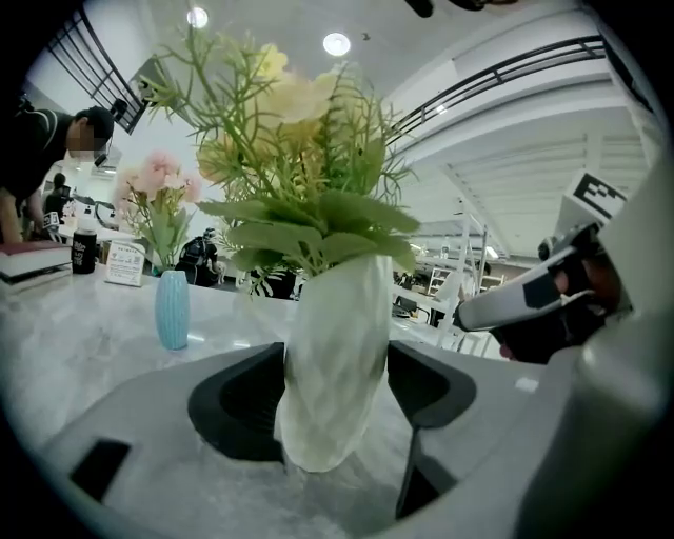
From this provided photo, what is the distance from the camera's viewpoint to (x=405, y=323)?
1789 millimetres

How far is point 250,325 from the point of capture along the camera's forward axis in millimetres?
327

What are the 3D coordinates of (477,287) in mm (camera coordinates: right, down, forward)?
(1496, 254, 1369)

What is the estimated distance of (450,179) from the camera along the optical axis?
6.001ft

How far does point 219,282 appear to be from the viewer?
251.9 centimetres

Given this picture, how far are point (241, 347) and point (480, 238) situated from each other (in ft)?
7.333

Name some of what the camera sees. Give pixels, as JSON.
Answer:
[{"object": "white faceted vase", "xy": [332, 359]}]

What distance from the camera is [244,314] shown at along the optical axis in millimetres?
375

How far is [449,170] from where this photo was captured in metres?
1.798

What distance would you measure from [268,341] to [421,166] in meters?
2.435

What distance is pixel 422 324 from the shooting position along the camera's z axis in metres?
1.852

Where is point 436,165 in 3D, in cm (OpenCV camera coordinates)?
(126.6, -126.5, 165.2)

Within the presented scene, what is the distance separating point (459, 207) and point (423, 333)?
2.742 meters

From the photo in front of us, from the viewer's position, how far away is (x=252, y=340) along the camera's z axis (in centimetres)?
27.5

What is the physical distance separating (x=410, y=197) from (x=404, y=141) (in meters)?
1.511
